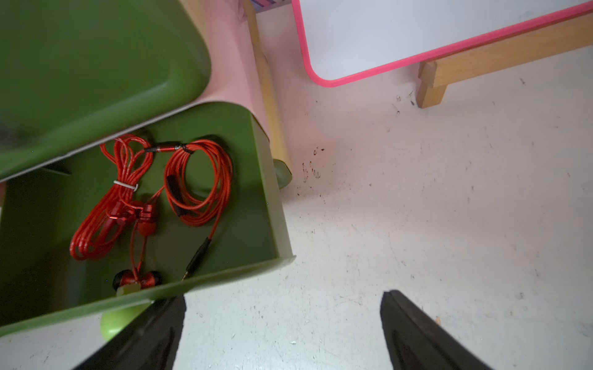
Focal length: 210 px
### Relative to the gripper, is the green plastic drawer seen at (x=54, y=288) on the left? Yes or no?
yes

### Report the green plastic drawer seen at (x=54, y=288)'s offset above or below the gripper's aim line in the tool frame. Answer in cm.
down by 5.2 cm

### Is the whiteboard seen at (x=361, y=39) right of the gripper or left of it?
right

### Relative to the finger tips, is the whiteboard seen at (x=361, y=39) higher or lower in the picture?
higher

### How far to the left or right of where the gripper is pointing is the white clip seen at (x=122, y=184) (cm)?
left by 13.4 cm

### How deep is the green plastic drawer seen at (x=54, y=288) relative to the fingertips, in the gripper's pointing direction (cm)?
4.6 cm

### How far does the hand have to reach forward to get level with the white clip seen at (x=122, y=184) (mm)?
87 mm

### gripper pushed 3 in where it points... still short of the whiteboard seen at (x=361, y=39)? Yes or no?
yes

